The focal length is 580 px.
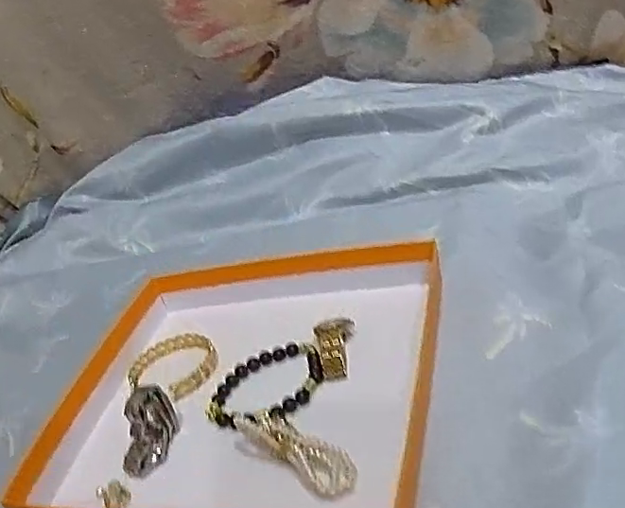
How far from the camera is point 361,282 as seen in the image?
0.376 meters

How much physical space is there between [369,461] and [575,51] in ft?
1.609

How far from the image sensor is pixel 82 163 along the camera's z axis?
0.677 m

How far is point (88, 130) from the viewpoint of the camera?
65.0cm

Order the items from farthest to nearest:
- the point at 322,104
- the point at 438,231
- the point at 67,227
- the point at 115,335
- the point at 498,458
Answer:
the point at 67,227, the point at 322,104, the point at 438,231, the point at 115,335, the point at 498,458

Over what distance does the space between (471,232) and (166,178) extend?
12.85 inches

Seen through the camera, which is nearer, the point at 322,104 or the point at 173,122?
the point at 322,104

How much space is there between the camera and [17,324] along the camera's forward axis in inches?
19.93

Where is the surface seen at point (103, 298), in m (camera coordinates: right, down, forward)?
(-0.183, 0.033, 0.494)

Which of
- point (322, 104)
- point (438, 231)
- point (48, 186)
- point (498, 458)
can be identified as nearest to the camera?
point (498, 458)

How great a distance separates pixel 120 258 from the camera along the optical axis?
1.816 ft

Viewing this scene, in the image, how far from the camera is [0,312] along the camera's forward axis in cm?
53.5

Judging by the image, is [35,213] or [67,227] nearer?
[67,227]

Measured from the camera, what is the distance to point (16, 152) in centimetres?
67.3

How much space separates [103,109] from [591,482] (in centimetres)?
61.3

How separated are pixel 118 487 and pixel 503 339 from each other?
0.219 meters

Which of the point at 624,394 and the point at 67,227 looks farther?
the point at 67,227

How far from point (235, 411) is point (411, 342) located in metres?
0.104

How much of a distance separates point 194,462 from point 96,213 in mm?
403

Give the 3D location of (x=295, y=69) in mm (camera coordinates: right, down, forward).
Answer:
(-18, -195, 595)

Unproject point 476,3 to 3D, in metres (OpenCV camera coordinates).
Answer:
(0.153, -0.252, 0.522)

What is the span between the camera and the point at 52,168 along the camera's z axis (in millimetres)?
684

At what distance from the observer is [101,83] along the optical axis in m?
0.614
